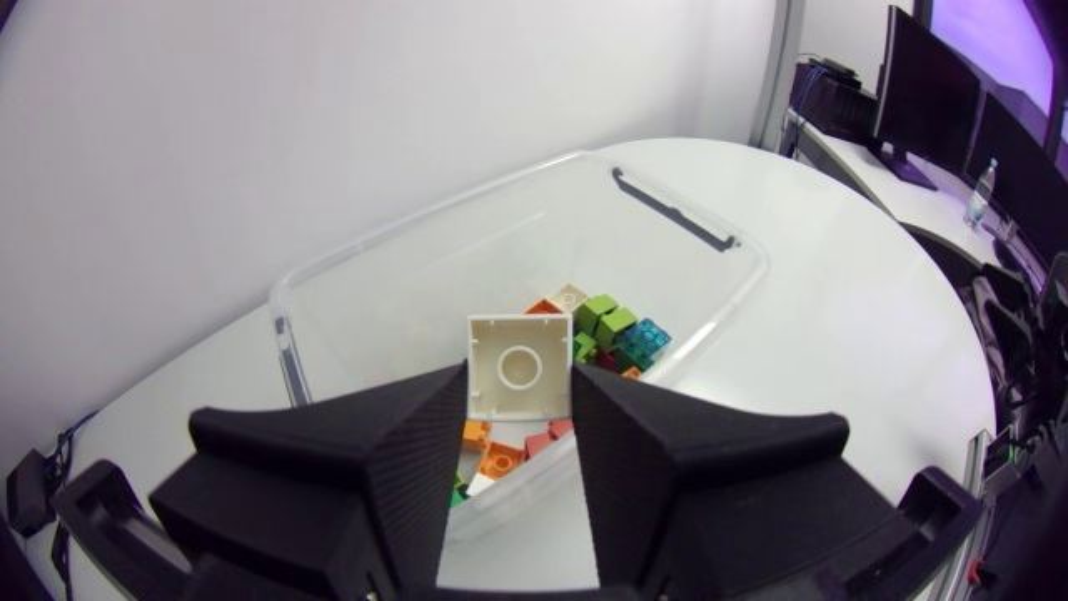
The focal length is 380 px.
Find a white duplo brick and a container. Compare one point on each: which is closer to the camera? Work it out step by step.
White duplo brick: pixel (519, 366), depth ≈ 11.2 cm
Container: pixel (715, 279), depth ≈ 26.0 cm
Compare the depths: 11.2 < 26.0
Answer: white duplo brick
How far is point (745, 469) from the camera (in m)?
0.037
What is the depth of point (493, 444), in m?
0.274
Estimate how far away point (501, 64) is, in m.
0.501
